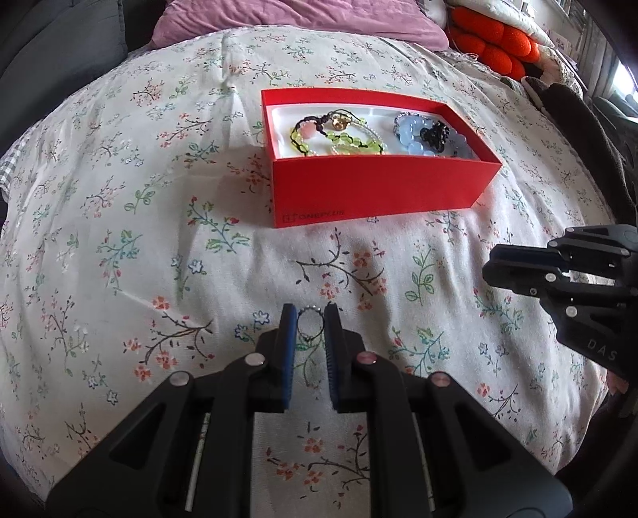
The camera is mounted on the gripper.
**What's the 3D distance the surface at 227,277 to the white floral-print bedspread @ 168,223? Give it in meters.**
0.061 m

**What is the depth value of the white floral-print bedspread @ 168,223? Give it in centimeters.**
14.8 cm

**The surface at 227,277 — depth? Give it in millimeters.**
136 mm

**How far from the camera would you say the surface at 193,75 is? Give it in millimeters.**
245 mm

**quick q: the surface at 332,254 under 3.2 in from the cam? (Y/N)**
N

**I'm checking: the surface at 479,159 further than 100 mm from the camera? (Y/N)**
Y

